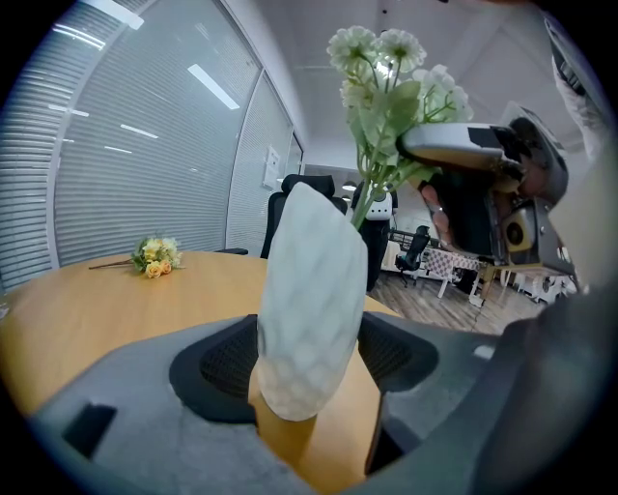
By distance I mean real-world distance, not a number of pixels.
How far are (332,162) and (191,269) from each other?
3.396m

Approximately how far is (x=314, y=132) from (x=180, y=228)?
3.516m

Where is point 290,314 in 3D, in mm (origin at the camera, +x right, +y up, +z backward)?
(-9, -31, -62)

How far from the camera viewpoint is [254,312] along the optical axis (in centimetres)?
26.4

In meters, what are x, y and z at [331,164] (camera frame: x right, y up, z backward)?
(0.490, 1.831, -3.031)

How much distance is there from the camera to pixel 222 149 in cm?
87.1

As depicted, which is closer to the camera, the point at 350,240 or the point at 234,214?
the point at 350,240

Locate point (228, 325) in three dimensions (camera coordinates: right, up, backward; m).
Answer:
(-0.041, -0.040, -0.062)

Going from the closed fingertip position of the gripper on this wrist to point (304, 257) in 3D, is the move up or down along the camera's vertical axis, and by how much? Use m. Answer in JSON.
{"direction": "up", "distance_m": 0.048}

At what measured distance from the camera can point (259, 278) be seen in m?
0.419

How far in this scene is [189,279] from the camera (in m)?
0.323

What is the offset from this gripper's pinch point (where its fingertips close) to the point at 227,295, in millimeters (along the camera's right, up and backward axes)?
(-200, -62, -194)

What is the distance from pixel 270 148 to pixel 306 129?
1749 mm

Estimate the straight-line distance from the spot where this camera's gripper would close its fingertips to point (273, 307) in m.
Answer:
0.057

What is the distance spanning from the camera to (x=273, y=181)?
1801 millimetres

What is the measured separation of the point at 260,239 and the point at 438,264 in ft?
10.299

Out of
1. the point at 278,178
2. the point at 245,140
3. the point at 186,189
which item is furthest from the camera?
the point at 278,178

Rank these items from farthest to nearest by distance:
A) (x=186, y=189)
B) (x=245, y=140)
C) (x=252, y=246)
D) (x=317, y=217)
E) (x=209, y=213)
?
(x=252, y=246) → (x=245, y=140) → (x=209, y=213) → (x=186, y=189) → (x=317, y=217)

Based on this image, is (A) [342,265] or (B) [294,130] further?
(B) [294,130]

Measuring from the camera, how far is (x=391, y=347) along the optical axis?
2.06 inches

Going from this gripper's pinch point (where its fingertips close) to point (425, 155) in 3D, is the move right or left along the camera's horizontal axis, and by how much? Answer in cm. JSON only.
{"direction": "right", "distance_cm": 7.6}

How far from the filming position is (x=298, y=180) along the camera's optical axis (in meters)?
0.944

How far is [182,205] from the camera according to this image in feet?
2.296

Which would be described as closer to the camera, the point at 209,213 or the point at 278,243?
the point at 278,243

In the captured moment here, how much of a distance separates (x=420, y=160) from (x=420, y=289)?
131.56 inches

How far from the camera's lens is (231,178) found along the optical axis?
1060 millimetres

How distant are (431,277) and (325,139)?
4.388 m
